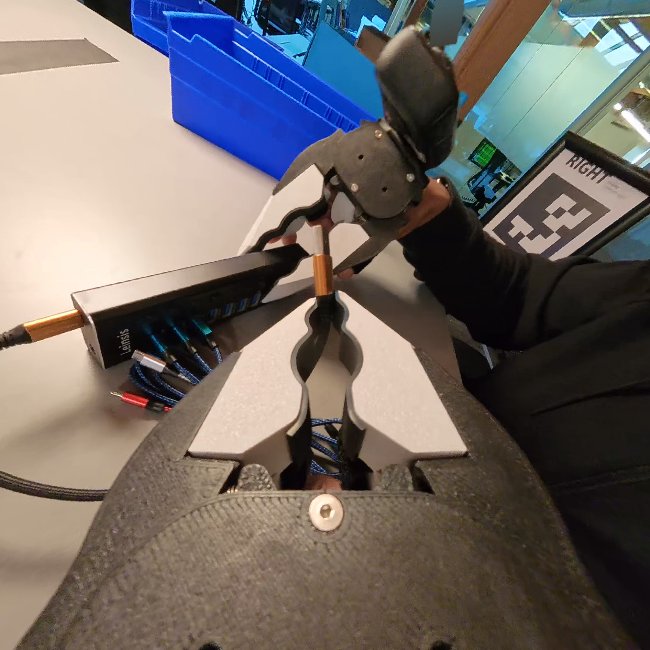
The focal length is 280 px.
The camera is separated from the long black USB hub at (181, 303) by 17cm.
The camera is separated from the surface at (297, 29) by 406cm.
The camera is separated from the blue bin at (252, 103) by 34cm.
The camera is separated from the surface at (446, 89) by 13cm.
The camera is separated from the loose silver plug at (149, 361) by 16cm.
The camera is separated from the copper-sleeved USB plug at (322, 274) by 12cm.
